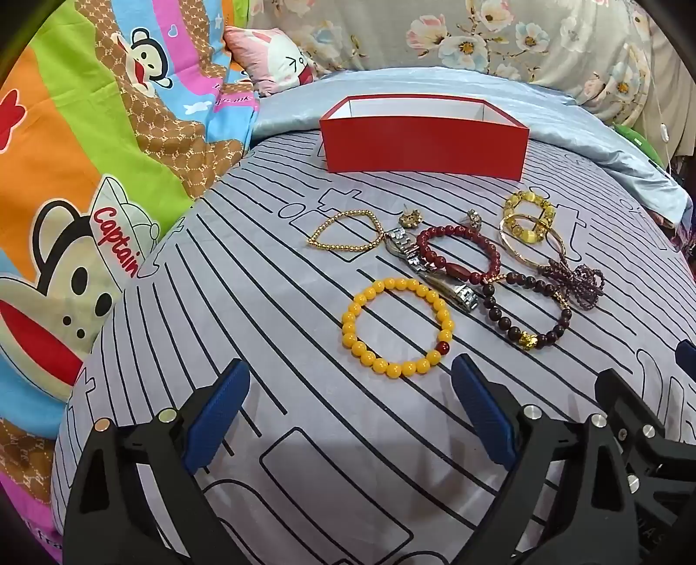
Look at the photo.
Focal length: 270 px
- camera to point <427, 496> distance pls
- about 8 centimeters
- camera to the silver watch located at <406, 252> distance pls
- about 17 centimeters
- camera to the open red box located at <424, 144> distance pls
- about 24 centimeters
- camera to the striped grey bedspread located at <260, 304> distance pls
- about 17 centimeters
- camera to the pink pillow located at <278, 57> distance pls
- about 68 centimeters
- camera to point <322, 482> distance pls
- about 9 centimeters
